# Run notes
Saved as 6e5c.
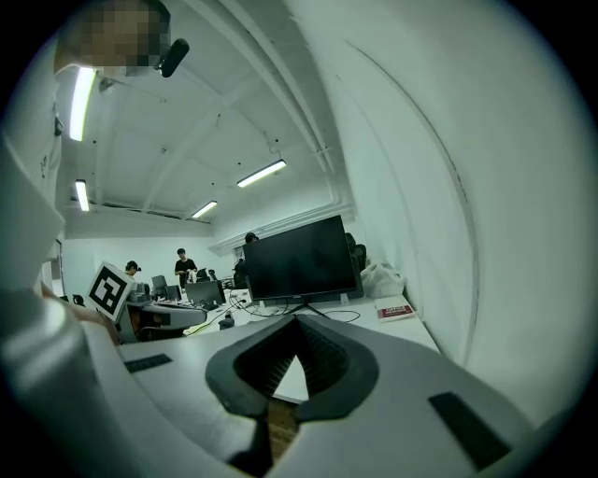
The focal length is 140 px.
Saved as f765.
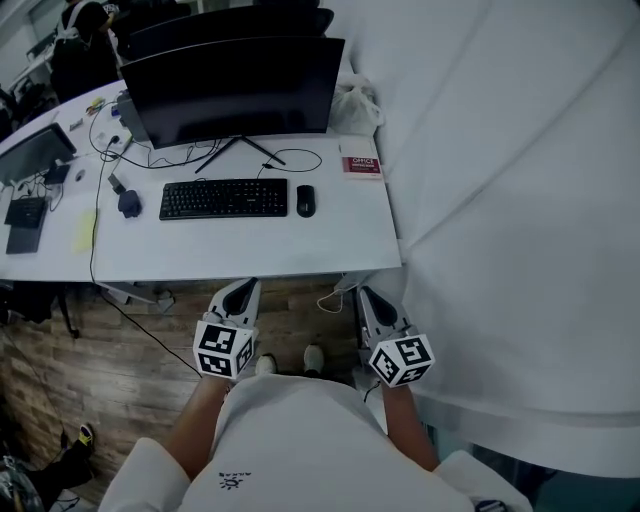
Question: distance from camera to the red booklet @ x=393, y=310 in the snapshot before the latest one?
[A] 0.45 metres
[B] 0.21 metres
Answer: [A]

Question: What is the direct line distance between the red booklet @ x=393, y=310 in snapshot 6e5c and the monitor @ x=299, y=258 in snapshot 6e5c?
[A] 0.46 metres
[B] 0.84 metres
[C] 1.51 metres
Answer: [A]

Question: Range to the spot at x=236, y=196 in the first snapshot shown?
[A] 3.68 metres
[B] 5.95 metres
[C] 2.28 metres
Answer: [A]

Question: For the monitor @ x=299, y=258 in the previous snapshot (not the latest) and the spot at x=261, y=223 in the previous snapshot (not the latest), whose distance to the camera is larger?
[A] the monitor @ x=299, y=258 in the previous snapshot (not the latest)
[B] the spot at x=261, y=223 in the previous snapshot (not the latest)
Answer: [B]

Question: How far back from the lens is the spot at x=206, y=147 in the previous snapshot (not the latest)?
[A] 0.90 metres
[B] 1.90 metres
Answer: [B]

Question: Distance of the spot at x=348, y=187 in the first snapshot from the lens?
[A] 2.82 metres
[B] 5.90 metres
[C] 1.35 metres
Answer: [A]

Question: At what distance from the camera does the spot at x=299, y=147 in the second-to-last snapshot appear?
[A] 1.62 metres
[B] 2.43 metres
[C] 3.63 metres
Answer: [B]

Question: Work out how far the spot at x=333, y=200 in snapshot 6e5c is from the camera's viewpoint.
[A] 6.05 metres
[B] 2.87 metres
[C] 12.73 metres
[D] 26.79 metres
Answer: [B]

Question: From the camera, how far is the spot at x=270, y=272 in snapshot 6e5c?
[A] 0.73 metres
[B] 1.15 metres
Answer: [A]

